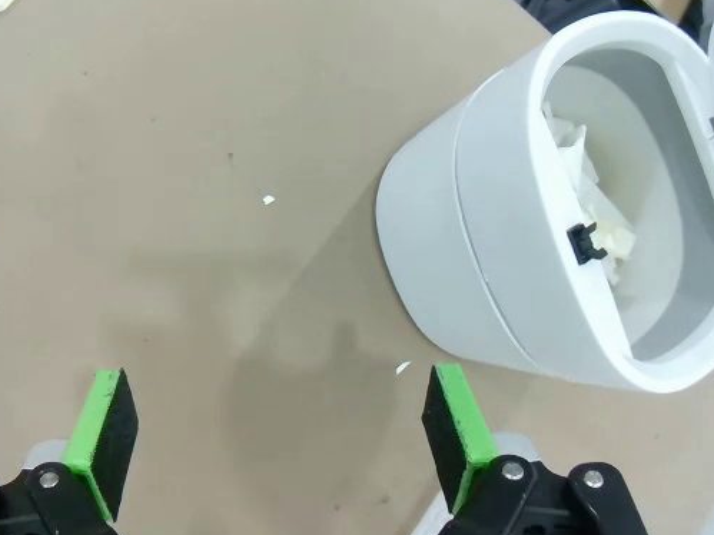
[INFO] the surface at column 634, row 298 observed depth: 23.5 cm.
[INFO] the white bin @ column 484, row 259 depth estimate: 17.9 cm.
[INFO] measured distance the surface at column 15, row 398 to the white bin @ column 484, row 259: 22.0 cm.
[INFO] the surface at column 488, row 312 camera distance: 19.4 cm.
